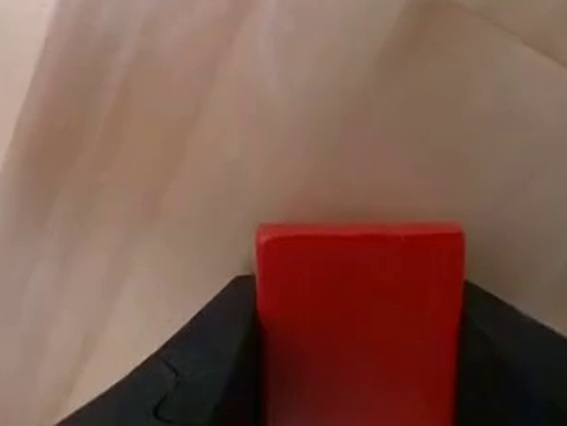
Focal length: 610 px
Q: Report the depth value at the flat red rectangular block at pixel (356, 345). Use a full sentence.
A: The flat red rectangular block at pixel (356, 345) has a depth from the camera of 8.7 centimetres.
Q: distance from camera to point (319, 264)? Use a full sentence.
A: Relative to the camera, point (319, 264) sits at a depth of 8.5 centimetres.
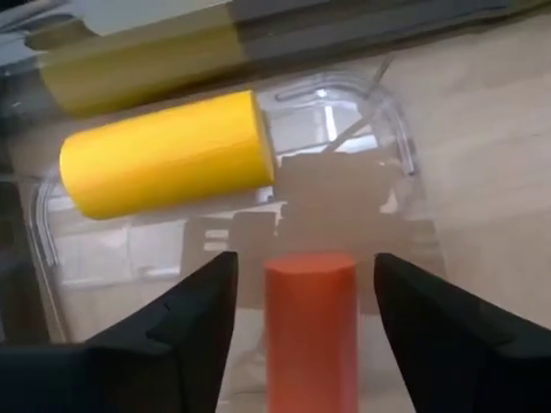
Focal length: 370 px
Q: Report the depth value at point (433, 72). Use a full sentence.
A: Point (433, 72) has a depth from the camera of 11.9 centimetres.
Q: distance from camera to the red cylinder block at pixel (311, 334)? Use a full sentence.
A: Relative to the camera, the red cylinder block at pixel (311, 334) sits at a depth of 10.2 centimetres.
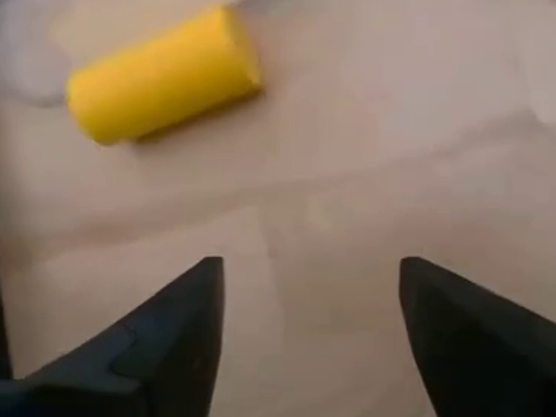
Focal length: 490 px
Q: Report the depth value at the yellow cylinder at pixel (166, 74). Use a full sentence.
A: The yellow cylinder at pixel (166, 74) has a depth from the camera of 15.5 centimetres.
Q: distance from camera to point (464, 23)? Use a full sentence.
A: Relative to the camera, point (464, 23) sits at a depth of 15.1 centimetres.
